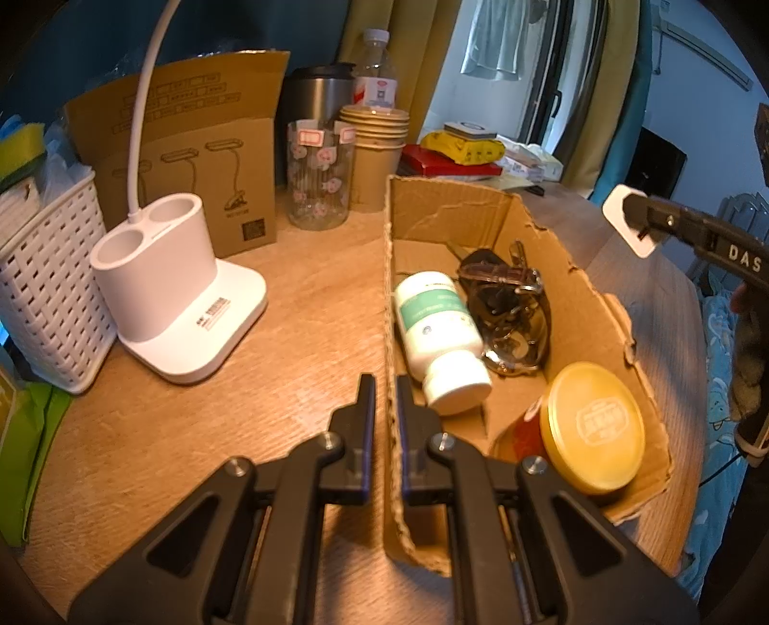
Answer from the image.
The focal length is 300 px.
<question>Scanning the photo from the right edge inward, does the white pill bottle seen at (441, 339) show up earlier than the yellow lid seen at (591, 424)?</question>
<answer>no</answer>
<question>In the camera image, which way does the gripper travel when it goes straight from the white pill bottle seen at (441, 339) over to the yellow lid: right or left?</question>
<answer>right</answer>
<question>If you ran a tape measure from the lens to each object, which of the white pill bottle seen at (441, 339) or the yellow lid would give the smaller reading?</question>
<answer>the yellow lid</answer>
